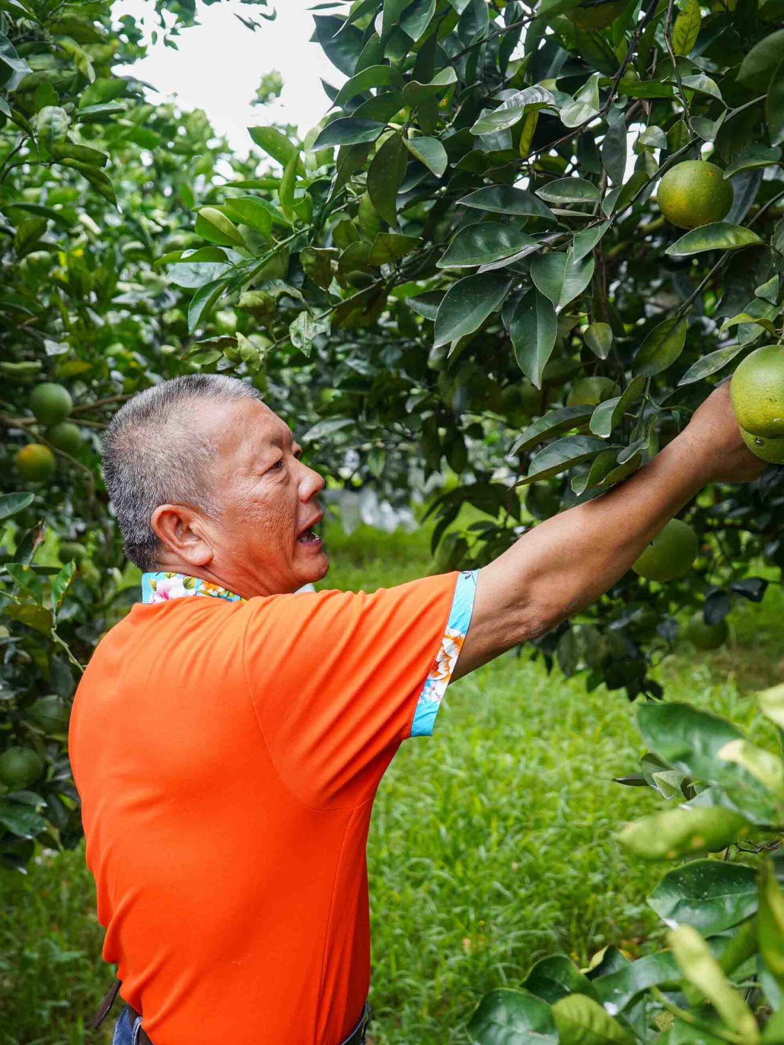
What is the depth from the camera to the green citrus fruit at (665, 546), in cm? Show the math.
Edge pixels: (691, 526), (649, 579)
Real size parallel to the image plane ~ 9.7 cm
Size in pixels = sqrt((691 - 649)**2 + (579 - 526)**2) = 68 px
Focal length ~ 1110 px
Distance = focal length * real size / size in pixels = 1110 * 9.7 / 68 = 158.3 cm
